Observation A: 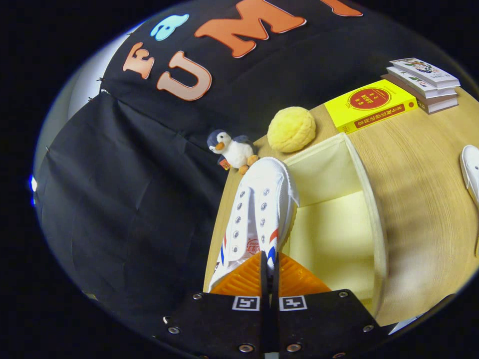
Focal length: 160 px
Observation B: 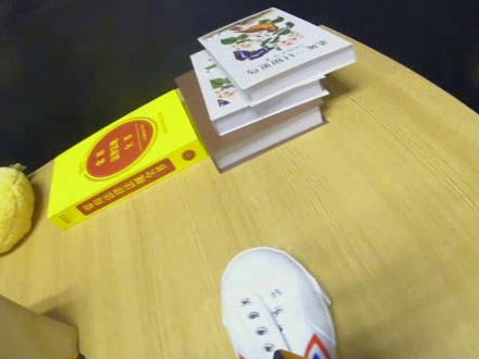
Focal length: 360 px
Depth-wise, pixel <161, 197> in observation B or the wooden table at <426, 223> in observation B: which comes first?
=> The wooden table at <426, 223> in observation B.
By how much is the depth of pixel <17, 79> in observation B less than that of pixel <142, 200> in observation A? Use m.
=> 0.173 m.
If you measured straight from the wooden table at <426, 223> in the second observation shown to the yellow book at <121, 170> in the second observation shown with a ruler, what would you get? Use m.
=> Roughly 0.404 m.
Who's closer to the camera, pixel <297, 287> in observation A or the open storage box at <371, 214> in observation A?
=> Pixel <297, 287> in observation A.
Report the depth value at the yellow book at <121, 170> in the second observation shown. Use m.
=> Roughly 0.499 m.
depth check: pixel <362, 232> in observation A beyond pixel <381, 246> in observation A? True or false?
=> True.
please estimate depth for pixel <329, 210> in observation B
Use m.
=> Roughly 0.369 m.
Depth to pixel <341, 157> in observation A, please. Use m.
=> Roughly 0.189 m.
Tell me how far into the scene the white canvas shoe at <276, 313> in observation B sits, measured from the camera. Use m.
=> Roughly 0.254 m.
